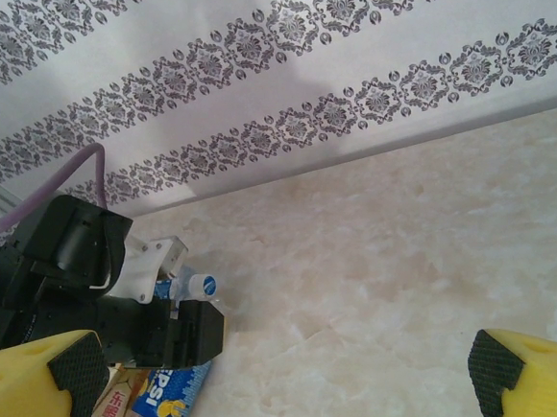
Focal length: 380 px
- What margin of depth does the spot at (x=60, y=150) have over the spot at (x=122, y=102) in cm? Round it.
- It's 10 centimeters farther away.
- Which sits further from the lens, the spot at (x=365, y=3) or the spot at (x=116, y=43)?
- The spot at (x=116, y=43), I'd say.
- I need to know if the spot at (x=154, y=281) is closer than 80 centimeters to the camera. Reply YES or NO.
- YES
